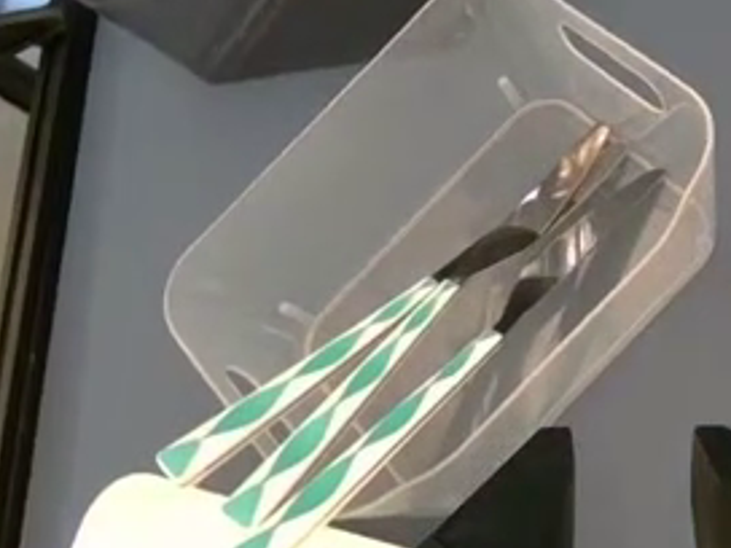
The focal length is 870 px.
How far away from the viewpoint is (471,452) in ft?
1.015

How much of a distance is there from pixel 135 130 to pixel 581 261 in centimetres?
29.2

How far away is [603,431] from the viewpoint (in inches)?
13.20

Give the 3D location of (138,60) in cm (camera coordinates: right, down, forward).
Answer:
(-12.9, -12.5, 55.6)

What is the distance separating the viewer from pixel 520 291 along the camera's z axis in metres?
0.341

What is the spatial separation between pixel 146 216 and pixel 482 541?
0.453 meters

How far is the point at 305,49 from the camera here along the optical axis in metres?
0.473

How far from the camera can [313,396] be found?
0.320 m

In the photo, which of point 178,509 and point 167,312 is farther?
point 167,312

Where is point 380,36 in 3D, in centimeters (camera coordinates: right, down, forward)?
(1.0, -12.0, 45.3)

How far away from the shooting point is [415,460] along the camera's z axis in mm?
303

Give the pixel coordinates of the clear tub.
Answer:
[353,194]

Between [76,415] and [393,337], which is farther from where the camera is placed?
[76,415]

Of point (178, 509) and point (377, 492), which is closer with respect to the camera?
point (377, 492)

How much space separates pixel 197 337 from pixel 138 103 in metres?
0.227

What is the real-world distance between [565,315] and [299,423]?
0.377 ft

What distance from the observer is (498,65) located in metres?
0.386

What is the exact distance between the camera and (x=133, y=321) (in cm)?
48.2
